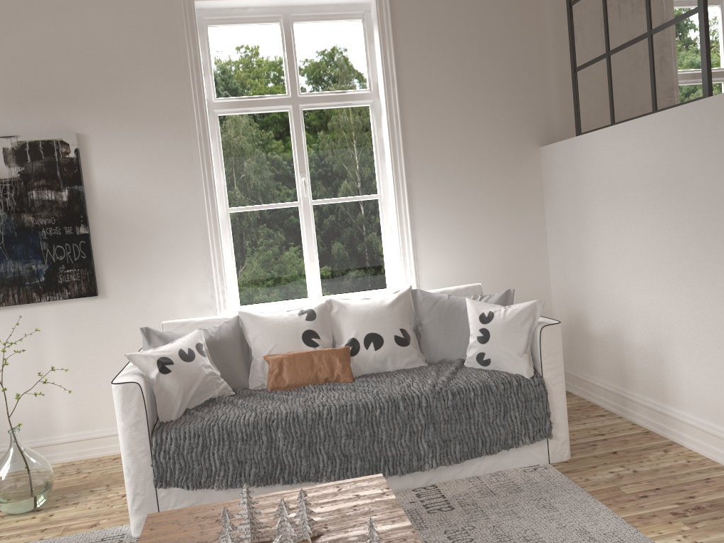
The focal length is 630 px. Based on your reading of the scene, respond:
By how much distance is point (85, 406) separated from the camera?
3569 millimetres

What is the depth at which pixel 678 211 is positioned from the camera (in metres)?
2.80

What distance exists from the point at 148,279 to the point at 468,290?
5.91 ft

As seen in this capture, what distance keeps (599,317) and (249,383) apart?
1.96m

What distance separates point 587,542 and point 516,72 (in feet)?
9.23

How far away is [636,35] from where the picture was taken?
3.14 metres

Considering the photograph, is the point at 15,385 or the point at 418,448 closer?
the point at 418,448

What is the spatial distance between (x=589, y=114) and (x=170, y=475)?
290 centimetres

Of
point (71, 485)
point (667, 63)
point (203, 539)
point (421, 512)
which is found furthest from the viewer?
point (71, 485)

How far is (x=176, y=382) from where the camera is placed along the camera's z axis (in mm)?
2670

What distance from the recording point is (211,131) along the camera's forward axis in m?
3.78

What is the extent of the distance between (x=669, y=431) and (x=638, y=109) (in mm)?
1594

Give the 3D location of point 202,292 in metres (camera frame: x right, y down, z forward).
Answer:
(-0.92, 0.12, 3.65)

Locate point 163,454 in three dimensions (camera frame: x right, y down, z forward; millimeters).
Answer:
(-790, 728, 2512)

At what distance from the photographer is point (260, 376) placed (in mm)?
2969

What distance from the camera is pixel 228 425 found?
8.45 feet

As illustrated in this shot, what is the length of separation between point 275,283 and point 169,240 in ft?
2.29

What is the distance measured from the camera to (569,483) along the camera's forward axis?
263cm

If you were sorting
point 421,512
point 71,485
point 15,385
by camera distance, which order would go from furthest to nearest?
point 15,385 → point 71,485 → point 421,512

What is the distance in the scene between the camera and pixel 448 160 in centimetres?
388

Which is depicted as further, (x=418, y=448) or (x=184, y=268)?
(x=184, y=268)

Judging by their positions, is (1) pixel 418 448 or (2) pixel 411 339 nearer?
(1) pixel 418 448

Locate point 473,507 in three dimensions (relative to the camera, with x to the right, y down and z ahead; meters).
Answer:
(0.44, 0.94, 2.50)
